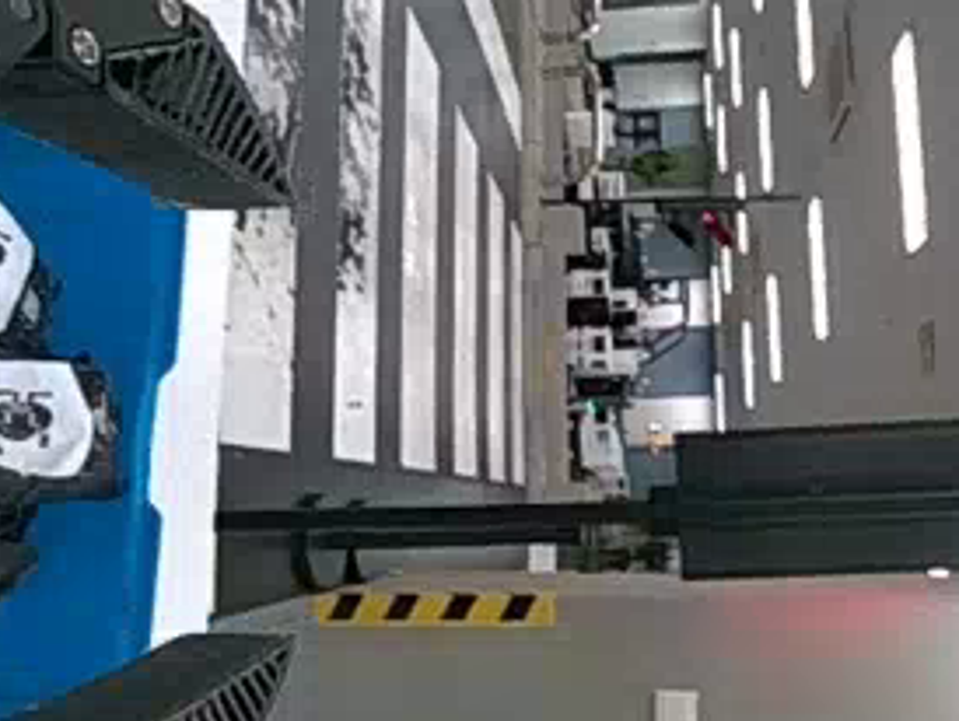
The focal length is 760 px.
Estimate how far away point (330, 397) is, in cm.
267.6
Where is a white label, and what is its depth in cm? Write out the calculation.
Location: (22, 418)
Endpoints: (19, 362), (19, 470)
Span in the image = 470 − 362 = 108 px
True span ≈ 5.0 cm
Depth = focal length × true span ÷ span in the image = 760 × 5.0 ÷ 108 = 35.2 cm
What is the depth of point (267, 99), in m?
2.28
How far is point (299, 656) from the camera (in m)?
2.36
